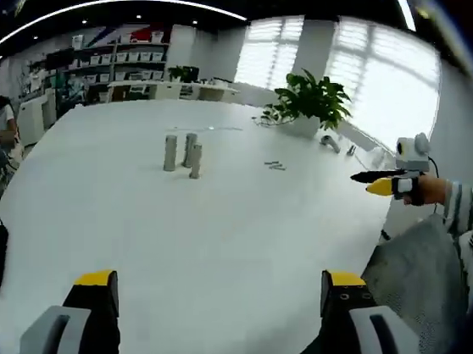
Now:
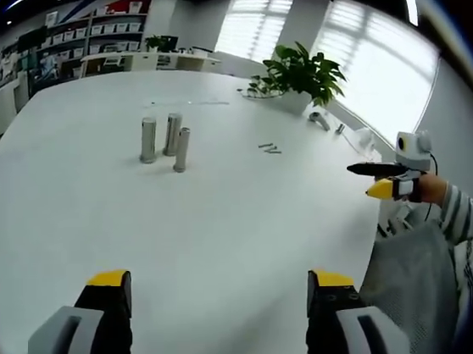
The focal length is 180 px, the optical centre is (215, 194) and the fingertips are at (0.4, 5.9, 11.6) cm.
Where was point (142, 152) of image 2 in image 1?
[165, 162]
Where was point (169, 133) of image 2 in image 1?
[187, 149]
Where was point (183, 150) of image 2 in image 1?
[197, 161]
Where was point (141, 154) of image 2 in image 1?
[164, 164]
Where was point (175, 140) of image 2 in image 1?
[191, 154]
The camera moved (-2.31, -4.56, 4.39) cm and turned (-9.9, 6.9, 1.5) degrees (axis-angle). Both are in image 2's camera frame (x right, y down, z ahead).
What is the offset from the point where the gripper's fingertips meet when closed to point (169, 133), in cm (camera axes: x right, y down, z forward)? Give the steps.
Same point in image 1: (187, 149)
Lens distortion: too large to triangulate
Estimated depth ≈ 24.8 cm
Right of the camera ≈ -6.8 cm
Down from the camera ≈ -9.1 cm
From the fingertips = (right, down, depth) − fingertips = (-6.8, -9.1, 24.8) − (0.4, 5.9, 11.6) = (-7.2, -15.0, 13.2) cm
Between the fingers? no
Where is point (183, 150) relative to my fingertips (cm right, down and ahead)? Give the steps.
Same point in image 1: (197, 161)
Lens distortion: small
Corrected for the turn = (197, 161) rotated by (9.9, -6.9, -1.5) degrees = (172, 127)
Shift in y = 127 − 150 = -23 px
Pixels from centre = 127 − 194 = -67 px
Depth = (focal length × move down − pixels from centre × move ahead) ÷ shift = (180 × (-4.56) − (-67) × 4.39) ÷ (-23) = (-820.8 − (-294.13)) ÷ (-23) = -526.67 ÷ (-23) = 22.9 cm
Right of the camera ≈ -4.2 cm
Down from the camera ≈ -5.9 cm
From the fingertips = (right, down, depth) − fingertips = (-4.2, -5.9, 22.9) − (0.4, 5.9, 11.6) = (-4.6, -11.8, 11.3) cm
Between the fingers? no
